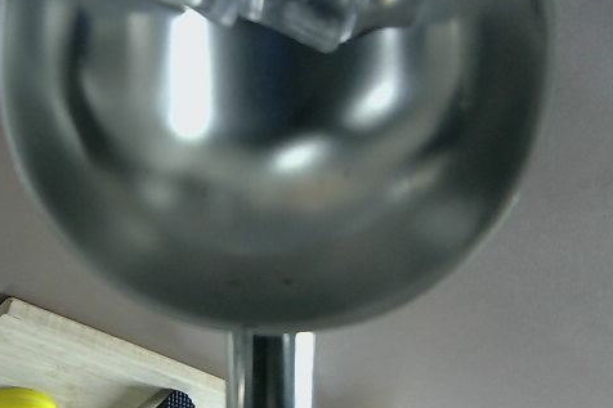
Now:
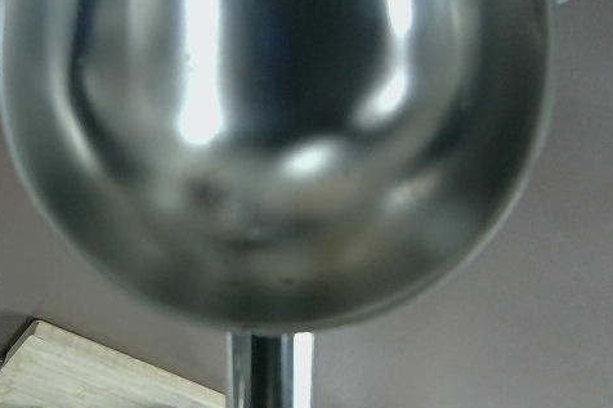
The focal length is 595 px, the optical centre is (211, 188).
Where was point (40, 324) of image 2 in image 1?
[14, 303]
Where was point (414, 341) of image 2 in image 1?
[396, 319]
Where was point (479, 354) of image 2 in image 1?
[458, 332]
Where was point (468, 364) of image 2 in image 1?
[446, 341]
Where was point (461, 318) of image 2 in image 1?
[446, 298]
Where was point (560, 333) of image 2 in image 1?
[538, 313]
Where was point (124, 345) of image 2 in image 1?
[102, 323]
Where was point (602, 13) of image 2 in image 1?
out of view
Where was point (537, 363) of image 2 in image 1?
[512, 340]
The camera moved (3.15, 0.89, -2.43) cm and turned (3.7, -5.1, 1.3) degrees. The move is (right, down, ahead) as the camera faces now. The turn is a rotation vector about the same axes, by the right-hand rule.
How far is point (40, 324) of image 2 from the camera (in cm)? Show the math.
Match in image 1: (14, 303)
Lens distortion: small
With the camera's turn undone = (14, 303) rotated by (-3.7, 5.1, -1.3) degrees = (72, 344)
Disparity in x = 72 − 40 = 32 px
Pixels from centre = 72 − 211 = -139 px
Depth = (focal length × move right − pixels from centre × move ahead) ÷ disparity = (595 × 3.15 − (-139) × (-2.43)) ÷ 32 = (1874.25 − 337.77) ÷ 32 = 1536.48 ÷ 32 = 48.0 cm
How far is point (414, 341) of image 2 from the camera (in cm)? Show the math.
Match in image 1: (396, 319)
Lens distortion: small
With the camera's turn undone = (396, 319) rotated by (-3.7, 5.1, -1.3) degrees = (463, 360)
Disparity in x = 463 − 414 = 49 px
Pixels from centre = 463 − 211 = 252 px
Depth = (focal length × move right − pixels from centre × move ahead) ÷ disparity = (595 × 3.15 − 252 × (-2.43)) ÷ 49 = (1874.25 − (-612.36)) ÷ 49 = 2486.61 ÷ 49 = 50.7 cm
